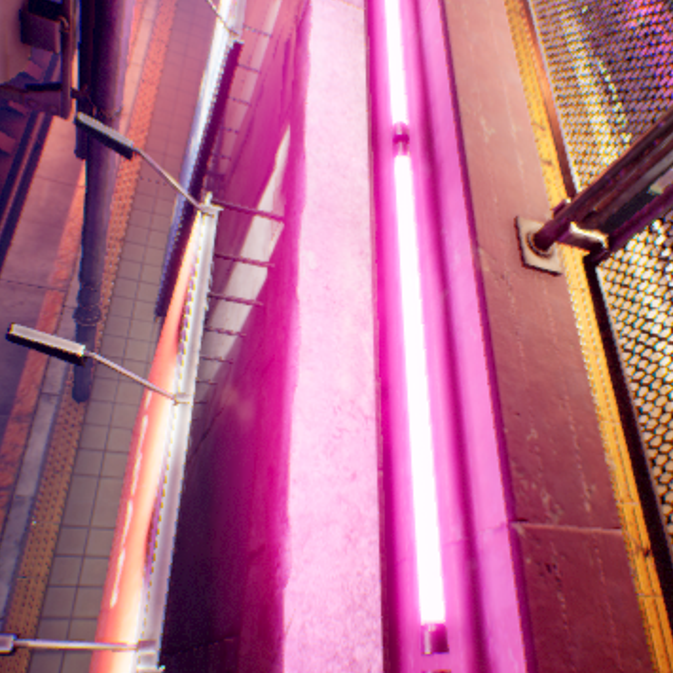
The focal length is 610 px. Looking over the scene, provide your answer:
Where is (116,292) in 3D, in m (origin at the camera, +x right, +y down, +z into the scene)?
(-3.36, -0.69, 9.59)

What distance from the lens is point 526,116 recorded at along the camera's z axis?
3.15 metres

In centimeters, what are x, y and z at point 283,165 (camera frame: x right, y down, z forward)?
(-42, -141, 498)

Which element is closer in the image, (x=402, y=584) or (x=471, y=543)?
(x=471, y=543)

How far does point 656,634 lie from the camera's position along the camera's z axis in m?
3.18

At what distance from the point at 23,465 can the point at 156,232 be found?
4.20m

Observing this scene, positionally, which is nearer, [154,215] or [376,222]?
[376,222]

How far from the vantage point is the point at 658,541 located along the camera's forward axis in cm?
201

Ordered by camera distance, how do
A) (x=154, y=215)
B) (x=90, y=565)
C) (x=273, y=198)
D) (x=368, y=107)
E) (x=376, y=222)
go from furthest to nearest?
(x=154, y=215)
(x=90, y=565)
(x=273, y=198)
(x=368, y=107)
(x=376, y=222)

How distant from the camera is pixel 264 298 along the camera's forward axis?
496cm

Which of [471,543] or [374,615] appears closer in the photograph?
[471,543]

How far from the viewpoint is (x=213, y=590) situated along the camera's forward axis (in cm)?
477

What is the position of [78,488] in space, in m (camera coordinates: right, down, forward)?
(-3.32, 1.96, 8.17)

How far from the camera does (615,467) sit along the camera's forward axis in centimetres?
359

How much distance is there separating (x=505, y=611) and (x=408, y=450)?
934 mm

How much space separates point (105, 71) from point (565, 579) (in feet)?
12.6

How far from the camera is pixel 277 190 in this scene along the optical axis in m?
5.03

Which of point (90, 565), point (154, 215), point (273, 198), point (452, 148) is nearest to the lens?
point (452, 148)

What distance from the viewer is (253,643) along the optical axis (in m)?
3.30

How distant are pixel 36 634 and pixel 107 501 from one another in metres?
1.62

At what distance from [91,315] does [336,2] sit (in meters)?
4.07

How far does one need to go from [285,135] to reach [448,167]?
262 centimetres

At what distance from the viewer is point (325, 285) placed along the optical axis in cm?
313
